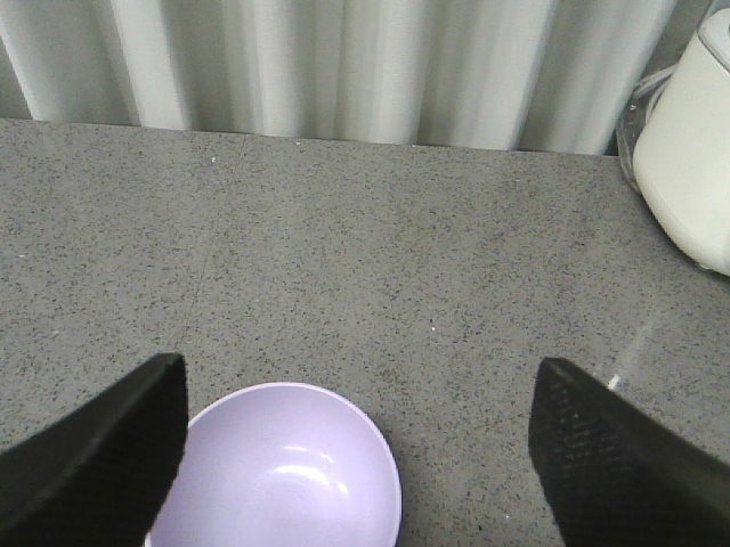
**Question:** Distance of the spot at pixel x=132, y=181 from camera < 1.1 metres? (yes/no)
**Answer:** Yes

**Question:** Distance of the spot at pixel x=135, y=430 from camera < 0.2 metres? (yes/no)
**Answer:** Yes

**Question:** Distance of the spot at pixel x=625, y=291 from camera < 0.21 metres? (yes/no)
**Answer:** No

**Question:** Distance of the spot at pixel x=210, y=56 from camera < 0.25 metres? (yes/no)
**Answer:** No

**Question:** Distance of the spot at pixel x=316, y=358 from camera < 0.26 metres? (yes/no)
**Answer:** No

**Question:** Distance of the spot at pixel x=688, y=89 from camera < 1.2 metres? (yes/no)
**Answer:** Yes

